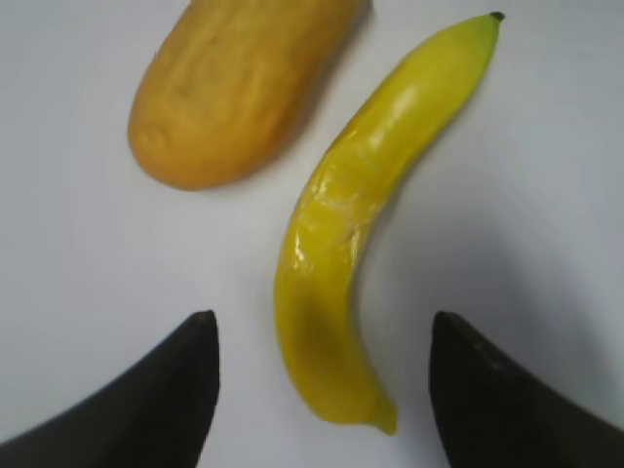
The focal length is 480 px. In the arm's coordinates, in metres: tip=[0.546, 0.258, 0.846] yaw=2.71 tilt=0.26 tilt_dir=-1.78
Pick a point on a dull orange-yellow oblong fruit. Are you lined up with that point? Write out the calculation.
Dull orange-yellow oblong fruit: at (234, 88)
Going straight down, the gripper lands at: (330, 287)
Offset right in the picture ~ -0.034 m
Offset up in the picture ~ 0.071 m
Picture right, in the arm's axes = (cos(yaw), sin(yaw)) = (cos(2.71), sin(2.71)) = (-0.908, 0.418)
Picture up, in the arm's axes = (-sin(yaw), cos(yaw)) = (-0.418, -0.908)
Move = offset right * picture right + offset up * picture up = -0.034 * (-0.908, 0.418) + 0.071 * (-0.418, -0.908) = (0.001, -0.079) m
Target = tip + move = (0.546, 0.258) + (0.001, -0.079) = (0.547, 0.179) m
Distance to move = sqrt(0.001**2 + (-0.079)**2) = 0.079 m
Lined up (within 0.02 m)? 0.079 >= 0.02, so no
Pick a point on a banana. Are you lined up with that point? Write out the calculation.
Banana: at (341, 234)
Going straight down, the gripper lands at: (330, 287)
Offset right in the picture ~ 0.004 m
Offset up in the picture ~ 0.020 m
Picture right, in the arm's axes = (cos(yaw), sin(yaw)) = (cos(2.71), sin(2.71)) = (-0.908, 0.418)
Picture up, in the arm's axes = (-sin(yaw), cos(yaw)) = (-0.418, -0.908)
Move = offset right * picture right + offset up * picture up = 0.004 * (-0.908, 0.418) + 0.020 * (-0.418, -0.908) = (-0.012, -0.016) m
Target = tip + move = (0.546, 0.258) + (-0.012, -0.016) = (0.534, 0.242) m
Distance to move = sqrt((-0.012)**2 + (-0.016)**2) = 0.02000 m
Lined up (within 0.02 m)? 0.02000 >= 0.02, so no
